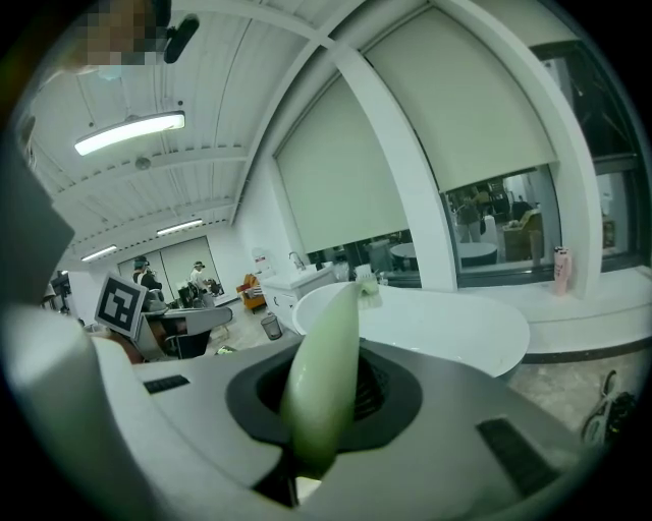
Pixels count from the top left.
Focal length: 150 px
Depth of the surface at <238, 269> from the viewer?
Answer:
Depth: 5.17 metres.
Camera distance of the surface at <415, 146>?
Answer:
That's 0.70 metres.
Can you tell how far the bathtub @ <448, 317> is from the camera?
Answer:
Approximately 0.73 metres.
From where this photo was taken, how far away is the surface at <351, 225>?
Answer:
The depth is 1.38 metres.
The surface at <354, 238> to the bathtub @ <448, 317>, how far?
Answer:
0.98 metres
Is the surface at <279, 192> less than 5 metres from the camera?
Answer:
Yes.
